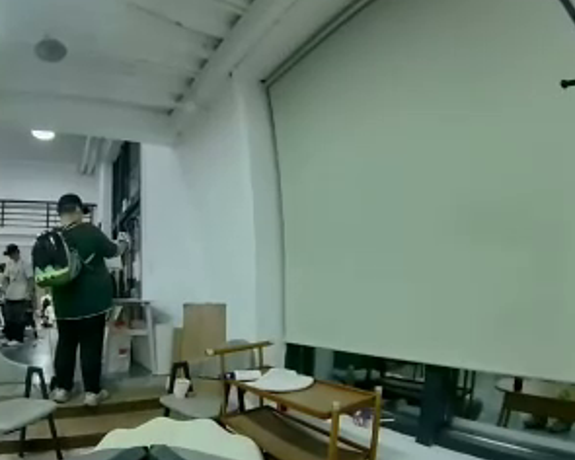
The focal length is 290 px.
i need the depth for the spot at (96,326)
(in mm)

That's 1738 millimeters.

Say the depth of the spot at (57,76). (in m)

Its depth is about 1.818 meters.

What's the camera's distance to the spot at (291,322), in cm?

180.5 centimeters.

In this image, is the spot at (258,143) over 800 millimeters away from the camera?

yes

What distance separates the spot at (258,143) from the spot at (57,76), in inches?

That's roughly 66.2 inches.

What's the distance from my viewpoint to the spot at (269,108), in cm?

I'd say 215.4 centimeters.

